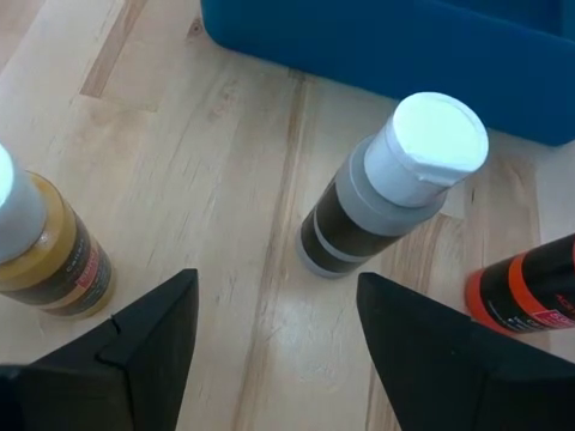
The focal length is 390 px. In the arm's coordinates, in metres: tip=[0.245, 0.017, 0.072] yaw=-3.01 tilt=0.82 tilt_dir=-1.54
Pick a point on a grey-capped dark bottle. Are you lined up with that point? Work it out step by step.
Grey-capped dark bottle: pixel (385, 180)
Where the gripper would land if it went straight down: (248, 334)
Offset right in the picture ≈ 0.029 m
Offset up in the picture ≈ 0.027 m
Picture right, in the arm's axes = (cos(yaw), sin(yaw)) = (cos(-3.01), sin(-3.01)) = (-0.991, -0.131)
Picture up, in the arm's axes = (-sin(yaw), cos(yaw)) = (0.131, -0.991)
Move = offset right * picture right + offset up * picture up = 0.029 * (-0.991, -0.131) + 0.027 * (0.131, -0.991) = (-0.025, -0.031) m
New position = tip + move = (0.245, 0.017) + (-0.025, -0.031) = (0.220, -0.014) m
Length of the move = sqrt((-0.025)^2 + (-0.031)^2) = 0.040 m
Lined up (within 0.02 m)? 0.040 >= 0.02, so no
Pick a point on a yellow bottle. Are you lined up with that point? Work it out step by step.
Yellow bottle: pixel (1, 234)
Where the gripper would land if it went straight down: (248, 334)
Offset right in the picture ≈ -0.068 m
Offset up in the picture ≈ 0.004 m
Picture right, in the arm's axes = (cos(yaw), sin(yaw)) = (cos(-3.01), sin(-3.01)) = (-0.991, -0.131)
Picture up, in the arm's axes = (-sin(yaw), cos(yaw)) = (0.131, -0.991)
Move = offset right * picture right + offset up * picture up = -0.068 * (-0.991, -0.131) + 0.004 * (0.131, -0.991) = (0.068, 0.005) m
New position = tip + move = (0.245, 0.017) + (0.068, 0.005) = (0.313, 0.022) m
Length of the move = sqrt(0.068^2 + 0.005^2) = 0.068 m
Lined up (within 0.02 m)? 0.068 >= 0.02, so no
